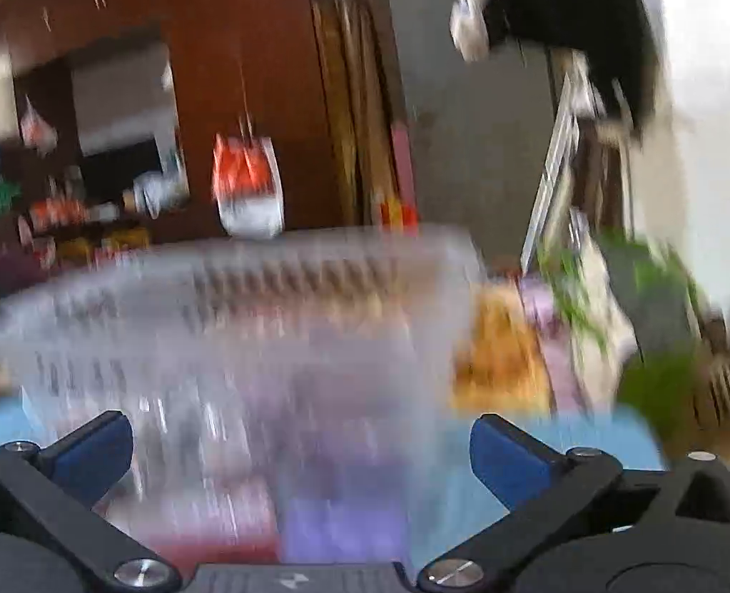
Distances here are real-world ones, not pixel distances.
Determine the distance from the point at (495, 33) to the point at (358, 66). about 1.59 m
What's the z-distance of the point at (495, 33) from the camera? about 1.07 m
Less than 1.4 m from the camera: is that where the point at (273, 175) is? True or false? false
